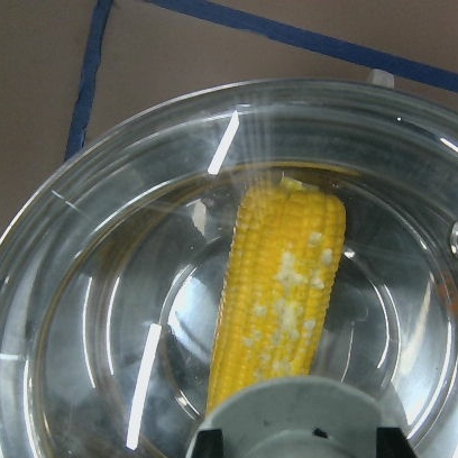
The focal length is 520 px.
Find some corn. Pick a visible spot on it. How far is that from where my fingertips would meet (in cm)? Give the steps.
Where the fingertips would meet: pixel (298, 457), depth ≈ 16.0 cm
Corn: pixel (286, 249), depth ≈ 22.6 cm
Forward = object depth − fingertip depth = 22.6 − 16.0 = 6.6 cm
Right of the fingertips ≈ 0.0 cm
Down from the fingertips ≈ -6.6 cm
Total distance = √(forward² + right² + down²) = √(6.6² + 0.0² + (-6.6)²) = 9.3 cm
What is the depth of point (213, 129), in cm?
18.7
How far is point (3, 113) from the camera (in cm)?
30.8
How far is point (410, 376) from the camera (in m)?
0.290
